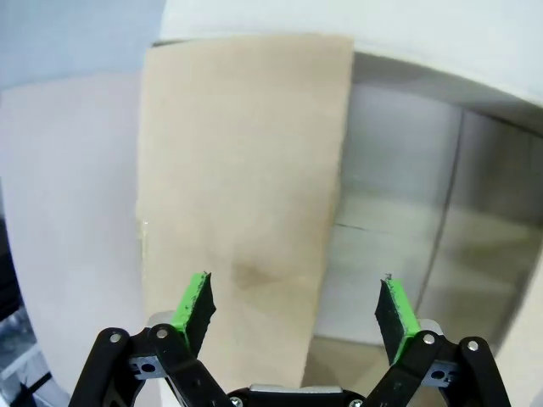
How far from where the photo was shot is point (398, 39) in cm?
14.2

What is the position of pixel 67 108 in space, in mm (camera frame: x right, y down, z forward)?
(-229, -111, 280)

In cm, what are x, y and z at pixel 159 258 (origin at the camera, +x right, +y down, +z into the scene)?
(-6.9, 3.1, 17.8)

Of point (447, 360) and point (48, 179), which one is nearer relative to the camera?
point (447, 360)

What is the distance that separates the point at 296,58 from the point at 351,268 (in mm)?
205

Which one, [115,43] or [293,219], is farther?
[115,43]

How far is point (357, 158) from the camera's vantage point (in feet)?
0.827

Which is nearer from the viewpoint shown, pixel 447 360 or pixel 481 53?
pixel 447 360

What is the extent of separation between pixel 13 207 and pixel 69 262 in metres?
0.131

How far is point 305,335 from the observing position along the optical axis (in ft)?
0.518

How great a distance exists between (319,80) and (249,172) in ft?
0.176

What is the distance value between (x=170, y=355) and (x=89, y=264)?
0.313 meters

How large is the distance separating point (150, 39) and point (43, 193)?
0.757ft

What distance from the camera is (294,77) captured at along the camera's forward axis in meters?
0.128

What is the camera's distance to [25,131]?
297 millimetres

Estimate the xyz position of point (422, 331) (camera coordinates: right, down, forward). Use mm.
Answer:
(54, 44, 95)

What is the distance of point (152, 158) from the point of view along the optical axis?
16.2 cm

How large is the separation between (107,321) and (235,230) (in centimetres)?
31.1

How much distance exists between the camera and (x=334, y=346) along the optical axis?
0.296 metres

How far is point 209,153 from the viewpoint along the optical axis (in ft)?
0.490

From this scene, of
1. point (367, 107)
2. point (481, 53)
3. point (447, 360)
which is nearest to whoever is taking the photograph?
point (447, 360)

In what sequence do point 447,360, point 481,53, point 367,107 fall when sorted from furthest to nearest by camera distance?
point 367,107 > point 481,53 > point 447,360

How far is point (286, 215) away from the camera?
0.474 feet
